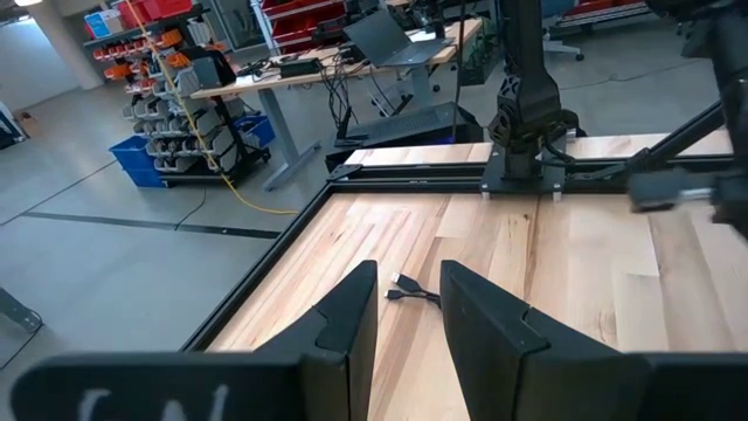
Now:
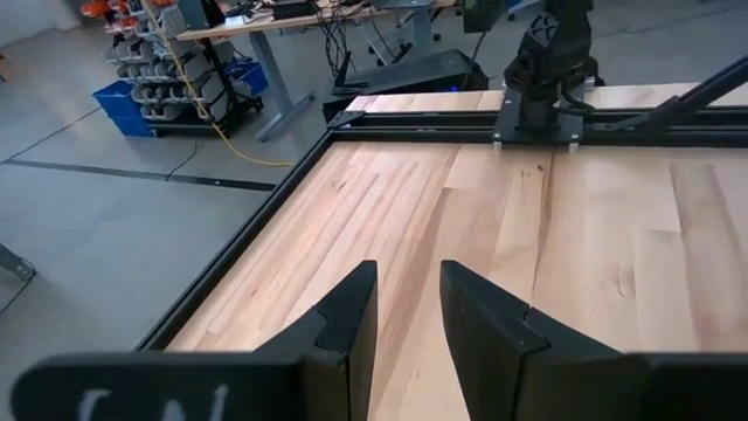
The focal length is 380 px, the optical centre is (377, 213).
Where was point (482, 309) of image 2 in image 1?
on the gripper
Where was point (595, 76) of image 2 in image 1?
[576, 128]
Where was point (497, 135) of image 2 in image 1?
[484, 185]
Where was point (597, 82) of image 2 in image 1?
[579, 133]
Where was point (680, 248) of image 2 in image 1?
[659, 292]
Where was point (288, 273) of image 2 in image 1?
[286, 322]
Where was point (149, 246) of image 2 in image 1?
[154, 295]
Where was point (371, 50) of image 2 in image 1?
[373, 103]
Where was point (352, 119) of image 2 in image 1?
[350, 172]
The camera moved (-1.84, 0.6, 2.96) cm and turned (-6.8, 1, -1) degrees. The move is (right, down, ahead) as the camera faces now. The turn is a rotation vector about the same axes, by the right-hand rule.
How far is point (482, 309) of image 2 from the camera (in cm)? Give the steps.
In image 1: it moves with the camera, so can't triangulate
Depth by eye ~ 7.5 cm
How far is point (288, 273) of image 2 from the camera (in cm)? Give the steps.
In image 1: (286, 322)
Lens distortion: small
With the camera's turn undone = (286, 322) rotated by (6.8, -1, 1) degrees = (280, 273)
Disparity in x = 280 - 288 = -8 px, too small to triangulate
Depth by eye ~ 49.5 cm
